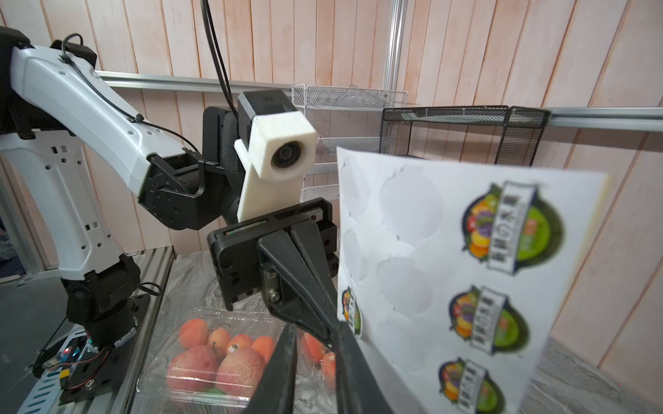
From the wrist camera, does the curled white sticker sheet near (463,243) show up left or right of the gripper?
right

